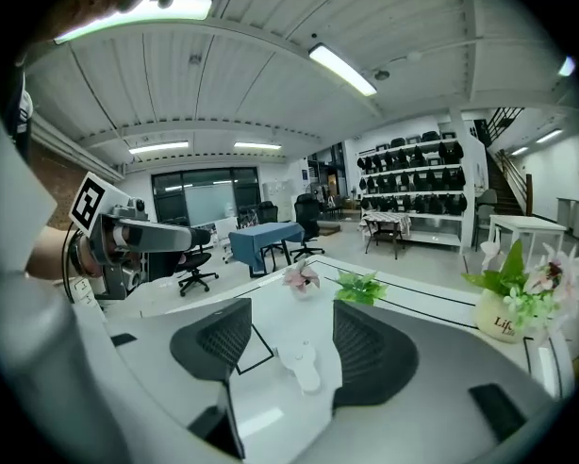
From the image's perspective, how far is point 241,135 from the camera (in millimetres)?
3035

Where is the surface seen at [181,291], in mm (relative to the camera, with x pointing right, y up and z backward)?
(-1557, -867, -1685)

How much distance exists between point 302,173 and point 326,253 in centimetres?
395.0

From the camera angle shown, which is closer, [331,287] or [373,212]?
[331,287]

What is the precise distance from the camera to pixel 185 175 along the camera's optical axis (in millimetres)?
3770

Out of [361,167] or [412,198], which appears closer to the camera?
[412,198]

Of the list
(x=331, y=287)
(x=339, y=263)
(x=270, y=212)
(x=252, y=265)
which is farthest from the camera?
(x=270, y=212)

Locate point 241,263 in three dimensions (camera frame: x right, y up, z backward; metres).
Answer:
(-0.966, -0.642, -2.776)

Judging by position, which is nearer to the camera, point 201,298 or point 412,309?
point 412,309

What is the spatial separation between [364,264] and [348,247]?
2.616 ft

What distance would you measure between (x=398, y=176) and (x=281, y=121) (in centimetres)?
272.1

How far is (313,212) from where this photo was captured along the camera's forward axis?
99.39 inches

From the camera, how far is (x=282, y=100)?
6.502 ft

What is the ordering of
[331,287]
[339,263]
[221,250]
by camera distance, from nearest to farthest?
[331,287] < [339,263] < [221,250]

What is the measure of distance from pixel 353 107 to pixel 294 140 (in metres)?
1.893

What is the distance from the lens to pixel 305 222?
242.0 cm

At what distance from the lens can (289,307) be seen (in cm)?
31.8

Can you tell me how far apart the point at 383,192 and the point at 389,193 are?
0.553 feet

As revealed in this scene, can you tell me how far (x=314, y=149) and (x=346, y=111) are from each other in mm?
1793

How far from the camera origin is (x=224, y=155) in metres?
4.068

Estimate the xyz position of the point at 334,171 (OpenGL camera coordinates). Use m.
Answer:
(2.009, 2.735, -5.927)

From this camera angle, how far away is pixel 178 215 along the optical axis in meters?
3.763

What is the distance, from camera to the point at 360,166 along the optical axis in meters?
2.658
